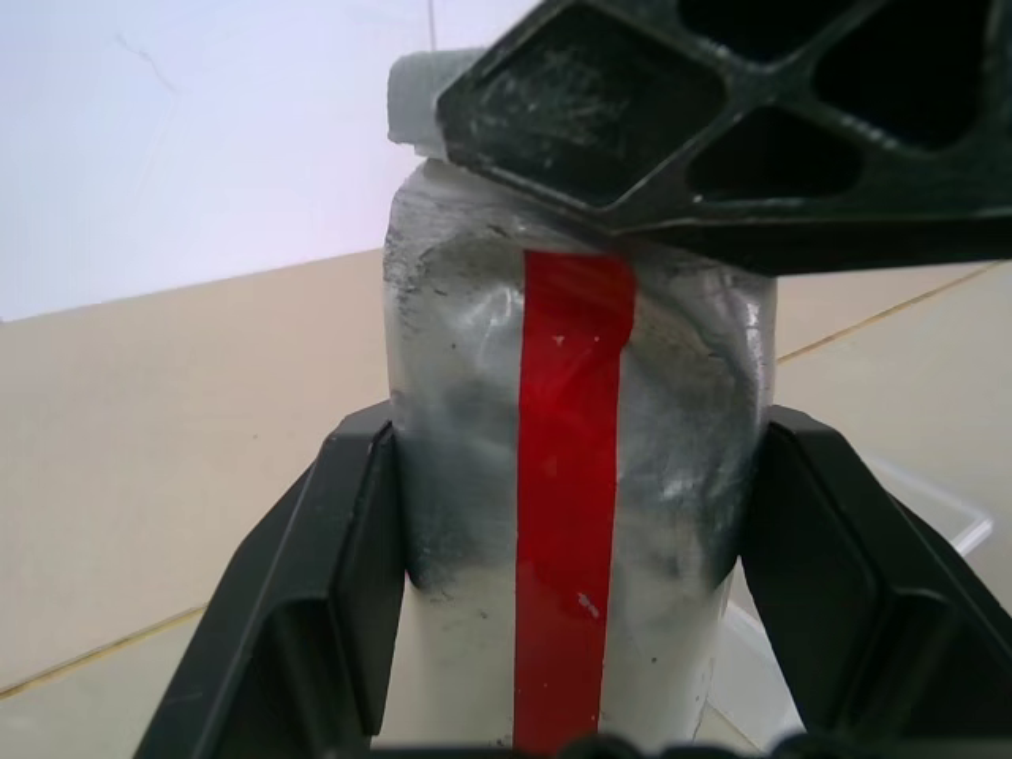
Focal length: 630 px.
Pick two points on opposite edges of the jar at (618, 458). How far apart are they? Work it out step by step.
Real span ≈ 4.4 cm
Edge pixels: (399, 454), (751, 462)
Span in the image = sqrt((751 - 399)^2 + (462 - 454)^2) = 352 px
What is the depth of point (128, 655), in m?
0.23
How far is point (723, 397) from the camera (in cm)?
7.1
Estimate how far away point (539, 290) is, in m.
0.07
